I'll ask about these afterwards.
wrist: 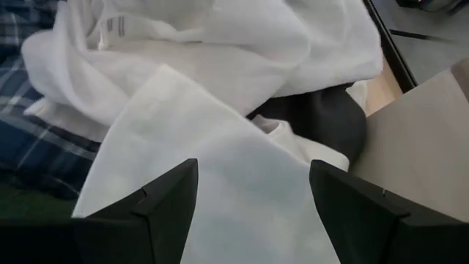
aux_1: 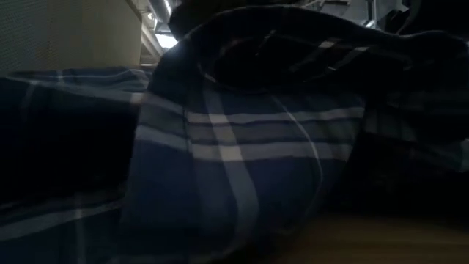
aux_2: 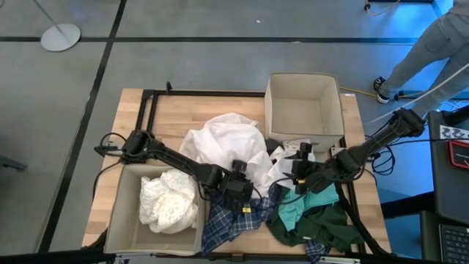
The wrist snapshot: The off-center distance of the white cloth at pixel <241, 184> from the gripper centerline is 7 millimeters to the left.
